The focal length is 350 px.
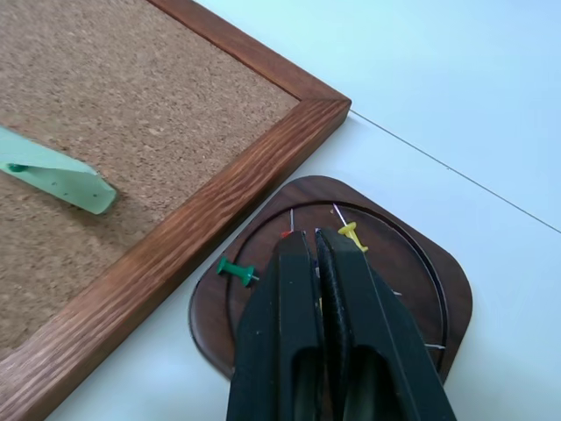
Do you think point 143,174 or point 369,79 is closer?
point 143,174

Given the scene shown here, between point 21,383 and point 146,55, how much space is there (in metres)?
0.156

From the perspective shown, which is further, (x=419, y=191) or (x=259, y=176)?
(x=419, y=191)

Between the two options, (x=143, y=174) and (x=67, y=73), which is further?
(x=67, y=73)

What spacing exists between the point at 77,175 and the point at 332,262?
0.357 feet

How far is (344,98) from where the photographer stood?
18.2 centimetres

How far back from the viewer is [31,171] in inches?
5.38

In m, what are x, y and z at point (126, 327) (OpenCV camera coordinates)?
(-0.052, 0.040, 0.118)

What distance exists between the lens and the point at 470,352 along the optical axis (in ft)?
0.445

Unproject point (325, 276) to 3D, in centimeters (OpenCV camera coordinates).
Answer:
(1.1, 1.5, 7.9)

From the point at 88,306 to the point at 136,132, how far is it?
0.080 meters

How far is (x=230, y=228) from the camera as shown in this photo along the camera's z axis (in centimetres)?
14.3

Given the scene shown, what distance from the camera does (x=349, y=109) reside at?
7.25 inches

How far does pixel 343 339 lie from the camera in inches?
2.47

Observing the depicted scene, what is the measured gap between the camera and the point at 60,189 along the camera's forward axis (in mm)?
134

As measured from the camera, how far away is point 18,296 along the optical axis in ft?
0.382

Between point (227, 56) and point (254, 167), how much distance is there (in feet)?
0.257
